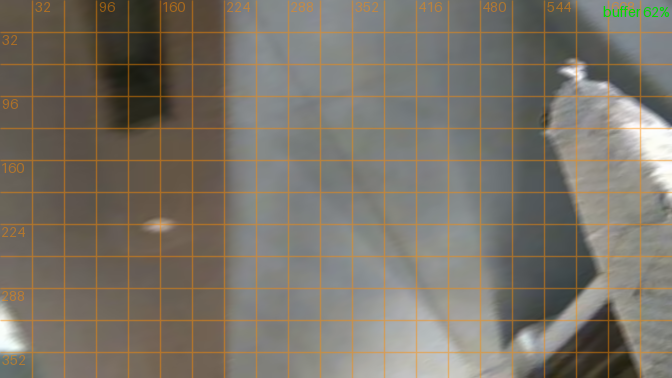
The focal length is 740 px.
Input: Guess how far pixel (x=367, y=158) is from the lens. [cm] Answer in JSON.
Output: {"value_cm": 146}
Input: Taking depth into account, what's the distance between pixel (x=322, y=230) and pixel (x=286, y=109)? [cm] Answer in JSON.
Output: {"value_cm": 28}
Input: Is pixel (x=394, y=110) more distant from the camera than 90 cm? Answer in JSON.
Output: {"value": true}
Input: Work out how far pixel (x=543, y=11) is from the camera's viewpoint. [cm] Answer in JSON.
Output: {"value_cm": 171}
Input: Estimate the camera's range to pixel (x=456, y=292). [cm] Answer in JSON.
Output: {"value_cm": 134}
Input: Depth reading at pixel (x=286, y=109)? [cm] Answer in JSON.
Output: {"value_cm": 149}
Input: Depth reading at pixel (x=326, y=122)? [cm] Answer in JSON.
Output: {"value_cm": 149}
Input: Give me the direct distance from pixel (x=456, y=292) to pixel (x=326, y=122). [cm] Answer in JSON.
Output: {"value_cm": 41}
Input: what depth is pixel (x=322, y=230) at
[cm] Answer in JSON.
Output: {"value_cm": 137}
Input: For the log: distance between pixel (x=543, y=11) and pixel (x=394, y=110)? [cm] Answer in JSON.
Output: {"value_cm": 45}
